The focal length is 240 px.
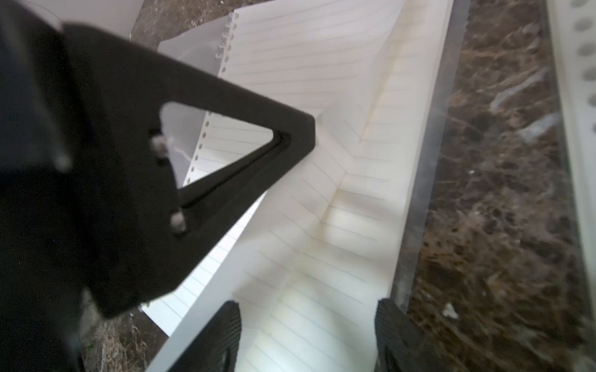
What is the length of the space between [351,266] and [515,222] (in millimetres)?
68

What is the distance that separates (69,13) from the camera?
41.9 cm

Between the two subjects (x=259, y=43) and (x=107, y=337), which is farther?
(x=107, y=337)

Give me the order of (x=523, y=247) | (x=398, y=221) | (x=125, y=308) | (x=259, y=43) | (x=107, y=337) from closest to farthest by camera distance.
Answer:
(x=125, y=308), (x=523, y=247), (x=398, y=221), (x=259, y=43), (x=107, y=337)

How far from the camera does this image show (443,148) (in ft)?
0.35

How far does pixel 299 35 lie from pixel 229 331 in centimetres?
17.7

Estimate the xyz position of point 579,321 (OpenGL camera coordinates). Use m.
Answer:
(0.089, -0.040, -0.075)

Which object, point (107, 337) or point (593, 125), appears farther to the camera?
point (107, 337)

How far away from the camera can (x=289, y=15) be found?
0.609 ft

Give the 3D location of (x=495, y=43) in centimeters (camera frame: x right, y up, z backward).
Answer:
(8.8, 6.0, -10.2)

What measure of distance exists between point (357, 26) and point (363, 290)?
0.14 m

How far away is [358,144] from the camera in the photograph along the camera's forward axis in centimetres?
13.0

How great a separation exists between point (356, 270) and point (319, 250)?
2.2cm

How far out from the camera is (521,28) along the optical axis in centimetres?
9.7

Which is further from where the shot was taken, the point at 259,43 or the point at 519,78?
the point at 259,43

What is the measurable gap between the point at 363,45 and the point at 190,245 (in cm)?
13.6

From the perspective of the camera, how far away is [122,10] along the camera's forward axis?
1.525ft

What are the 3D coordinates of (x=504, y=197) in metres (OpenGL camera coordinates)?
(0.080, -0.004, -0.091)

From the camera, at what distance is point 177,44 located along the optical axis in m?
0.30

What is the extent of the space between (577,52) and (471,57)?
0.03 m

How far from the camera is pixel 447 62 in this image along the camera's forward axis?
0.11 metres

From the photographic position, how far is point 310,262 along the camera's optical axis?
133 millimetres

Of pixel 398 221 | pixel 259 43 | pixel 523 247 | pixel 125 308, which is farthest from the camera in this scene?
pixel 259 43
